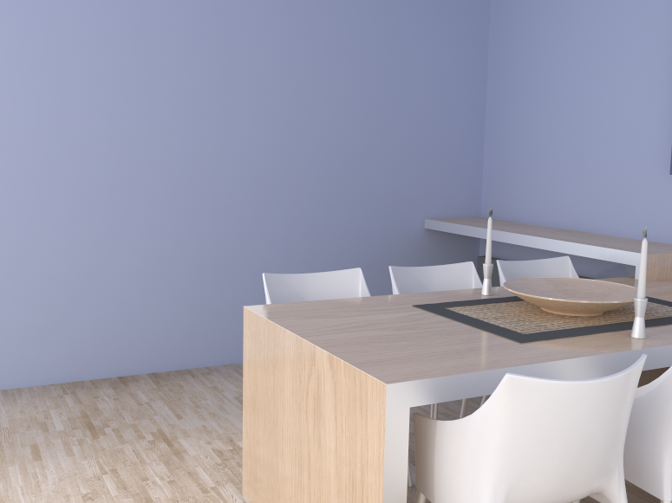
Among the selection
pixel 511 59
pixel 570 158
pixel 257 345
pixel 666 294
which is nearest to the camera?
pixel 257 345

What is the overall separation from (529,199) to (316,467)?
120 inches

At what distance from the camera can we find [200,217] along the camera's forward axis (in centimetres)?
439

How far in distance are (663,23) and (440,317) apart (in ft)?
7.47

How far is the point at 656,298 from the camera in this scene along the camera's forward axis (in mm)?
3051

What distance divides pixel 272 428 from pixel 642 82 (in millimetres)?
2758

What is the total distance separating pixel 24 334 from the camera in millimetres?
4043

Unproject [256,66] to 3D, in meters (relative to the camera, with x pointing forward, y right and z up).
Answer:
(4.42, -0.46, 1.07)

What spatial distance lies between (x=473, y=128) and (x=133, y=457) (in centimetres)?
312

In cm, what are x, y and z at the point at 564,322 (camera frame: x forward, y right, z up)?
(257, 76, -24)

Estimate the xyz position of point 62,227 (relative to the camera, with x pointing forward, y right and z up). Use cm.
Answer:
(406, -144, 13)

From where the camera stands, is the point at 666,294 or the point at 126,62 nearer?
the point at 666,294

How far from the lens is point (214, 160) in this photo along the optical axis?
4381mm

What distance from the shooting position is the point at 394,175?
4923 millimetres

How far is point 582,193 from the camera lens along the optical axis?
4421mm

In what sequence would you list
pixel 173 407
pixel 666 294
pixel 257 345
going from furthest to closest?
pixel 173 407
pixel 666 294
pixel 257 345

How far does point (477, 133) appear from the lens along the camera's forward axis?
17.0 ft

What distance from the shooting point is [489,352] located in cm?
216

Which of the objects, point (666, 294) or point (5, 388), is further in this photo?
point (5, 388)

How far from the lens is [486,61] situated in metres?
5.13

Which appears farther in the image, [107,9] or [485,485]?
[107,9]

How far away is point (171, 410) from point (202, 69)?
187cm

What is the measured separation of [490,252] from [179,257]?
6.57 ft
